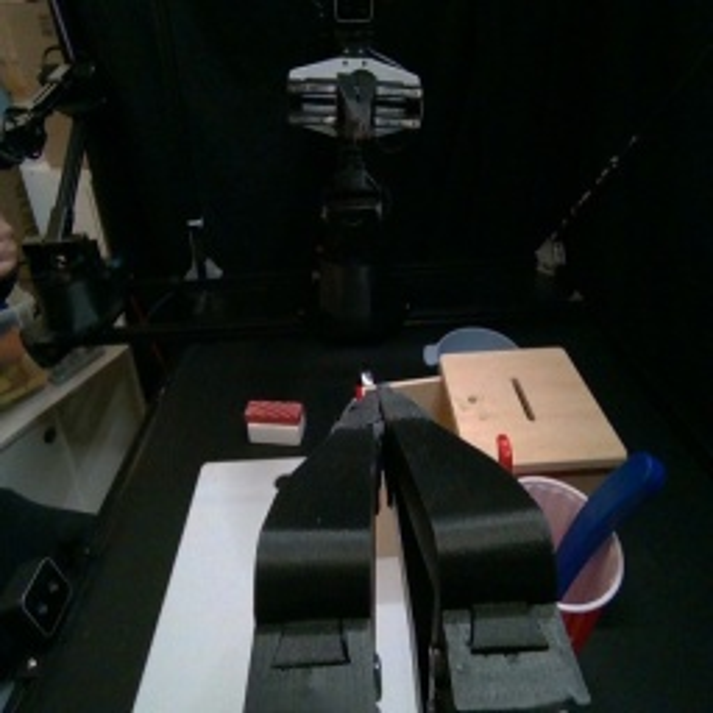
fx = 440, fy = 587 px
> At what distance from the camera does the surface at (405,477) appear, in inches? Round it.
4 inches
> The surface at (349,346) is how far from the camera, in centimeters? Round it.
73 centimeters
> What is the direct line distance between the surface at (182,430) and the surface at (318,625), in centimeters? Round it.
57 centimeters
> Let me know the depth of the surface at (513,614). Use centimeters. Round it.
7 centimeters
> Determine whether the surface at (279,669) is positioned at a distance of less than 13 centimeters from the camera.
yes
